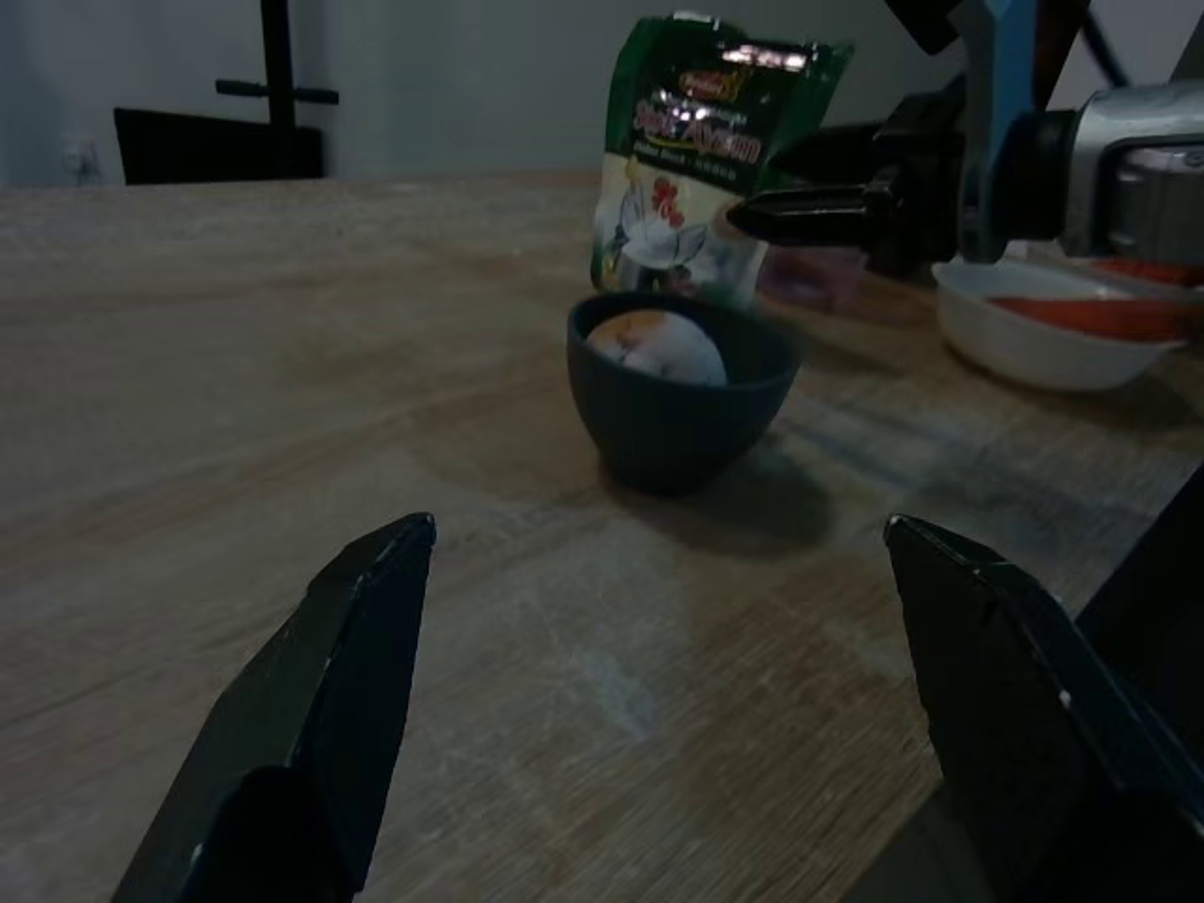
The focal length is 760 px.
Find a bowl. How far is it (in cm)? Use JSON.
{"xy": [678, 384], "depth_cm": 27.4}
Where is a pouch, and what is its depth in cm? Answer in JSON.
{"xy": [706, 158], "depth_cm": 45.8}
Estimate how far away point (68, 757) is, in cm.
18.6
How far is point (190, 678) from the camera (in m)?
0.211
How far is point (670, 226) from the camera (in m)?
0.474
